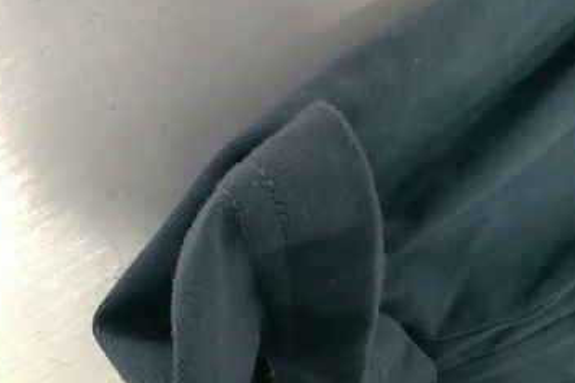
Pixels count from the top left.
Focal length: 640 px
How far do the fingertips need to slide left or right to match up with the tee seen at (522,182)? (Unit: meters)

Probably 0.077 m right.

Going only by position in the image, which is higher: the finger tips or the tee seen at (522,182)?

The tee seen at (522,182) is higher in the image.

